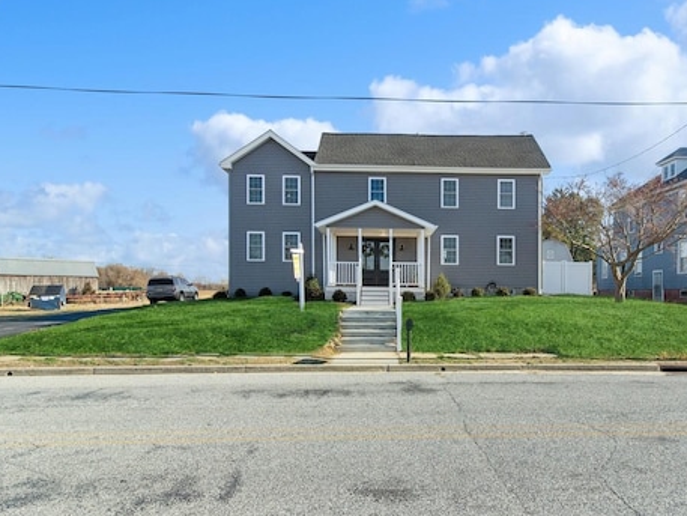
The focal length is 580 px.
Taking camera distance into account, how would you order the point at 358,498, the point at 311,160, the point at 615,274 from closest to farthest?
the point at 358,498 < the point at 615,274 < the point at 311,160

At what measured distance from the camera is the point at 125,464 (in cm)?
606

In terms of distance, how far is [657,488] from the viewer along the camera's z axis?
494 centimetres

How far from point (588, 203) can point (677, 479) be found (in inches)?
893

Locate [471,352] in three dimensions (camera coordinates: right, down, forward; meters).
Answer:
(3.24, 2.39, 14.42)

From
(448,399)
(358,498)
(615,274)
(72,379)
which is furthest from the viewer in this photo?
(615,274)

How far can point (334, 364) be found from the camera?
13252 mm

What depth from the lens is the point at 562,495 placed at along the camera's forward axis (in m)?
4.81

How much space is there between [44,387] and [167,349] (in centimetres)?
393

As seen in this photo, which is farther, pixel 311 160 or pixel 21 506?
pixel 311 160

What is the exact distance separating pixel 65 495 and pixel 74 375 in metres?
8.61

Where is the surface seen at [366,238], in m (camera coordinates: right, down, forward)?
(1.10, -0.93, 27.30)

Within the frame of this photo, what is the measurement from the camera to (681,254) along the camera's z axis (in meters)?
29.7

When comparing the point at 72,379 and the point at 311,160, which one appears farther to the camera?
the point at 311,160

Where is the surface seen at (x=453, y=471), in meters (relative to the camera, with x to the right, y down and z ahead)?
(1.06, 2.04, 5.51)

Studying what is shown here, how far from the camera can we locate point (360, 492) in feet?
16.5

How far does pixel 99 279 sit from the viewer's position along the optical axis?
7405cm

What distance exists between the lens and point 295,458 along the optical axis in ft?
19.9

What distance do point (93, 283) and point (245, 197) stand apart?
148ft

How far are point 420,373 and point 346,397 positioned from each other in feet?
10.8

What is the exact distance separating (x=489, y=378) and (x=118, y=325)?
37.7ft

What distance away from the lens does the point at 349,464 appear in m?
5.83

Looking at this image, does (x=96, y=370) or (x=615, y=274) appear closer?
(x=96, y=370)
